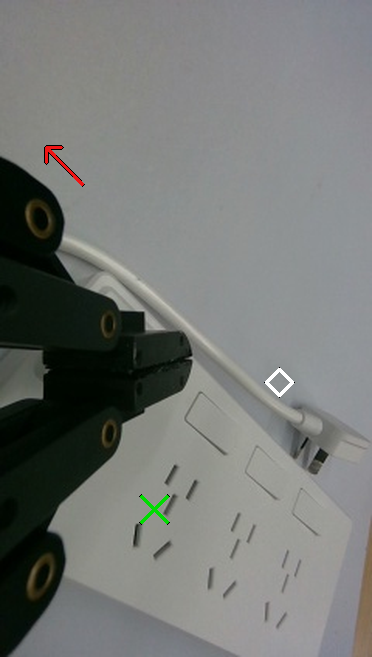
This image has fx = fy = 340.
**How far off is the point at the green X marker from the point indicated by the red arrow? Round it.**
about 14 centimeters

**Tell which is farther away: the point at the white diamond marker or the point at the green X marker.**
the point at the white diamond marker

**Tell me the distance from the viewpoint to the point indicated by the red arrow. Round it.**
about 13 centimeters

